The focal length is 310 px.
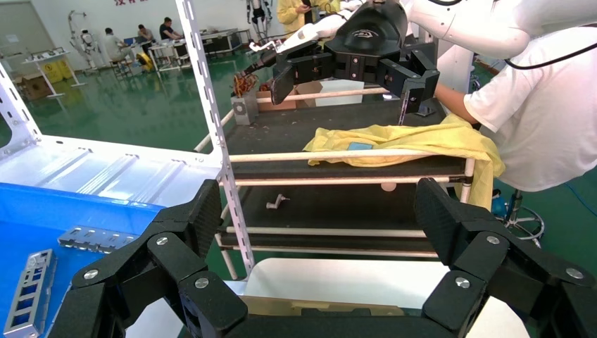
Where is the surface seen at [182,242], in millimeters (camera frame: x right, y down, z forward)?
(-40, 24, 105)

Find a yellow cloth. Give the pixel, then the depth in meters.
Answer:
(400, 141), 1.158 meters

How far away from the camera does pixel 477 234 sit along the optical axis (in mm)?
107

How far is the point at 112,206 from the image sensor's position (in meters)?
0.458

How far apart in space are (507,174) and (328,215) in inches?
30.07

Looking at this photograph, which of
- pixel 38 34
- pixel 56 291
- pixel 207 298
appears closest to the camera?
pixel 207 298

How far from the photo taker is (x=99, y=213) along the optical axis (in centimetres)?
46.9

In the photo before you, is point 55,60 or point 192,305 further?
point 55,60

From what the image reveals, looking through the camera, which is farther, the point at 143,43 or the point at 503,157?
the point at 143,43

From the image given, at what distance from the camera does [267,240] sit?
1452 mm

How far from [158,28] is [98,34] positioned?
1179 millimetres

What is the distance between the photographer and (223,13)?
5567 mm

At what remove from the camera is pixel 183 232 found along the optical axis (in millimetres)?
113

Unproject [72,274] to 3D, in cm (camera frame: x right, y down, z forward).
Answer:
(-31.9, 14.3, 42.7)

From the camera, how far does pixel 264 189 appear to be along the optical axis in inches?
67.21

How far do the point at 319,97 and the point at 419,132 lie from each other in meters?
0.832

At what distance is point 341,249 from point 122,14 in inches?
246.25

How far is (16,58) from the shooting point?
16.174 feet
